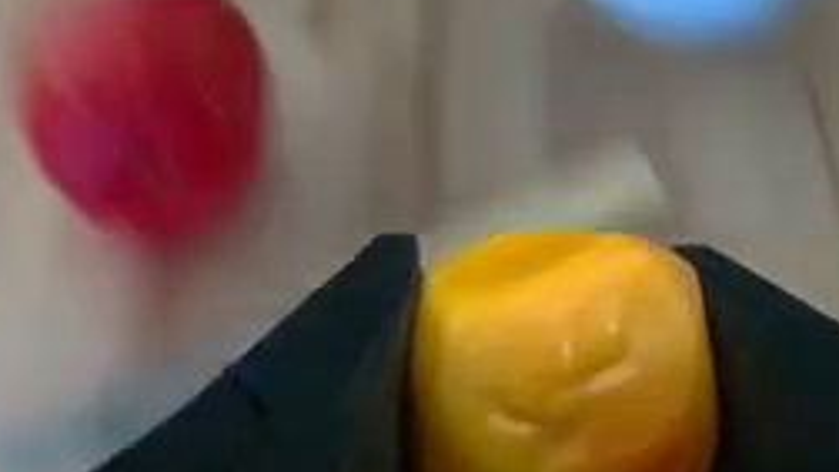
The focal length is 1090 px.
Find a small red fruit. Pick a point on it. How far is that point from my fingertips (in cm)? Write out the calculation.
Where the fingertips would meet: at (544, 286), depth ≈ 11.0 cm
Small red fruit: at (142, 82), depth ≈ 30.6 cm
Ahead = object depth - fingertip depth = 30.6 - 11.0 = 19.6 cm
Right of the fingertips ≈ -9.5 cm
Down from the fingertips ≈ -2.3 cm
Straight-line distance = √(ahead² + right² + down²) = √(19.6² + (-9.5)² + (-2.3)²) = 21.9 cm
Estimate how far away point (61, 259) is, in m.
0.344
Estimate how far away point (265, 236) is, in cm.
34.6
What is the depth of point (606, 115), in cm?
37.2
